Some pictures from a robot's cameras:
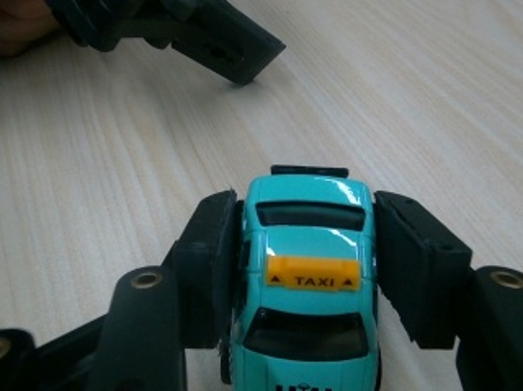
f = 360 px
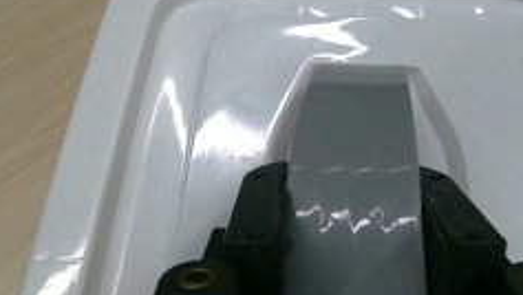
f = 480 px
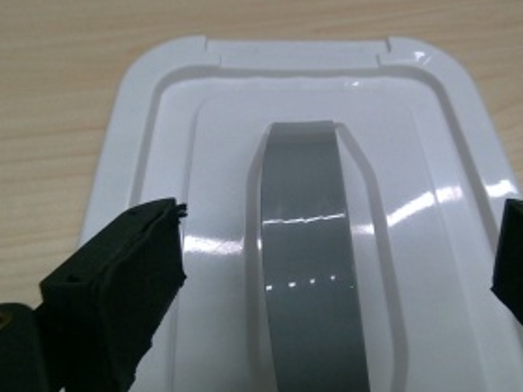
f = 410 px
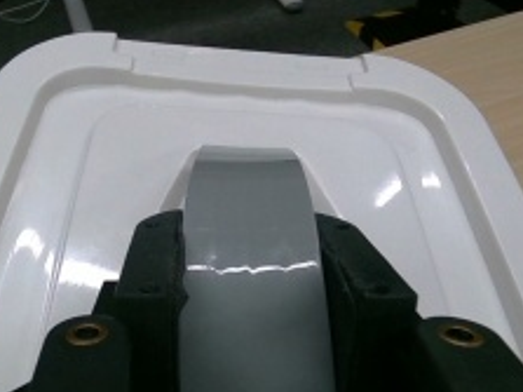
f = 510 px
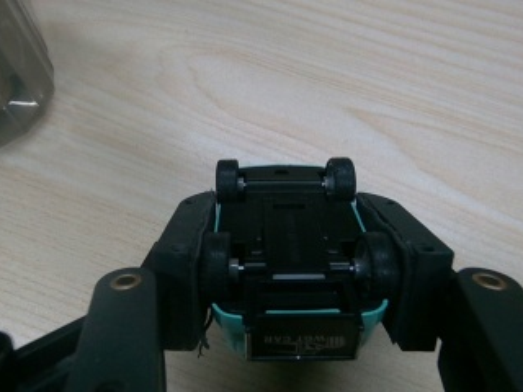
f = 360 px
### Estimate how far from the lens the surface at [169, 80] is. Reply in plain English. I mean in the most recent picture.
The distance from the camera to the surface at [169, 80] is 0.14 metres.

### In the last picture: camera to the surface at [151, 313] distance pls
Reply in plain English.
The surface at [151, 313] lies at roughly 0.06 metres from the camera.

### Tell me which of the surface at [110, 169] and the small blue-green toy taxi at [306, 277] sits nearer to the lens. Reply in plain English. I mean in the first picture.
The nearer to the camera, of the surface at [110, 169] and the small blue-green toy taxi at [306, 277], is the small blue-green toy taxi at [306, 277].

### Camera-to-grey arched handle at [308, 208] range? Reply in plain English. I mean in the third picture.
The camera sees the grey arched handle at [308, 208] at a depth of 0.12 metres.

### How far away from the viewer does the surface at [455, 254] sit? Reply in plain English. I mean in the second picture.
The surface at [455, 254] is at a depth of 0.07 metres.

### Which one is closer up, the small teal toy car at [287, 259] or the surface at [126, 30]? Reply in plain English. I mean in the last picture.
Of the small teal toy car at [287, 259] and the surface at [126, 30], the camera is closer to the small teal toy car at [287, 259].

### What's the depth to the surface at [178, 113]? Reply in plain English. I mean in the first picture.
The surface at [178, 113] has a depth from the camera of 0.15 metres.

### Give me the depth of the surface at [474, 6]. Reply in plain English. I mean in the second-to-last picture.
Relative to the camera, the surface at [474, 6] sits at a depth of 1.69 metres.

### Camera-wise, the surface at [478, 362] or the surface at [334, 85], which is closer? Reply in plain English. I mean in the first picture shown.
Weighing the surface at [478, 362] against the surface at [334, 85] for camera distance, the nearer is the surface at [478, 362].

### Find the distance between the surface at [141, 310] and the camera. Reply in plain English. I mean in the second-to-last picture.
The distance between the lens and the surface at [141, 310] is 0.07 metres.

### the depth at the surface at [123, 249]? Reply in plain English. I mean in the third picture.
The surface at [123, 249] sits 0.08 metres from the camera.

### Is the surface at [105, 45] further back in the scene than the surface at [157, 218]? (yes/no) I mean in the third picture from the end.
Yes.

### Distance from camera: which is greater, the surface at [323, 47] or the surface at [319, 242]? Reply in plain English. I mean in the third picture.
For the surface at [323, 47] versus the surface at [319, 242], the deeper object is the surface at [323, 47].

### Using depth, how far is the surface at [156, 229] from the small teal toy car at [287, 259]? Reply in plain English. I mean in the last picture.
The real-world distance between the surface at [156, 229] and the small teal toy car at [287, 259] is approximately 0.06 metres.

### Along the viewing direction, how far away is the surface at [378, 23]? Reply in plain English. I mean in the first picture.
The estimated depth of the surface at [378, 23] from the camera is 0.17 metres.

